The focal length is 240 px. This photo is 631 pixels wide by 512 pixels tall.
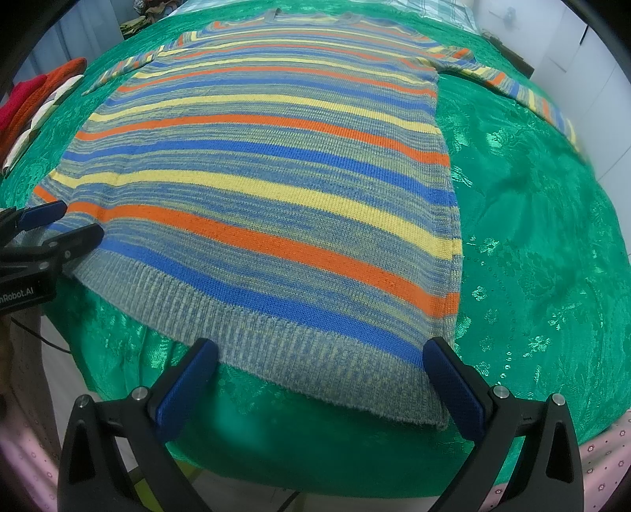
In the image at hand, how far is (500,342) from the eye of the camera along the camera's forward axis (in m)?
0.098

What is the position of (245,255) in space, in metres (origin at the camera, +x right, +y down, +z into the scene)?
(-0.032, -0.007, 0.109)

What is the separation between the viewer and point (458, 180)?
0.123 metres

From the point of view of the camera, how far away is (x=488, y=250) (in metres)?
0.112

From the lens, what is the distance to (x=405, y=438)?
0.084m

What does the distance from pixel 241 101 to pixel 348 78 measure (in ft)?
0.293

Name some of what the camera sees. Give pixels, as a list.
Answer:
- green cloth (552,236)

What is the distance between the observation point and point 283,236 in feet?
0.366

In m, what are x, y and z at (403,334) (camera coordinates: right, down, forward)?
(0.038, 0.028, 0.099)

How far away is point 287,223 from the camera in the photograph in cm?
11.4

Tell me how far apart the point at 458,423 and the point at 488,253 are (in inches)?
3.61

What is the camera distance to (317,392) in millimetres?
91

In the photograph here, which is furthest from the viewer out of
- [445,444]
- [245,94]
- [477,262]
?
[245,94]

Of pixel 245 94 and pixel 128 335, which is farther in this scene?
pixel 245 94

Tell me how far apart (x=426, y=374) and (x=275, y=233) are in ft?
0.308

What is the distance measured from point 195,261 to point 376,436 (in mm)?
115

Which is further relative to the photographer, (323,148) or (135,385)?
(323,148)

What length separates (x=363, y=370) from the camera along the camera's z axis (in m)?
0.094
